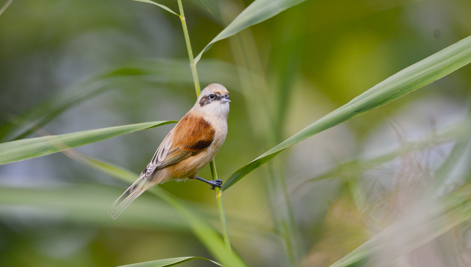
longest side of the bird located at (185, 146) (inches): 4
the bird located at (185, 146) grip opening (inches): 2
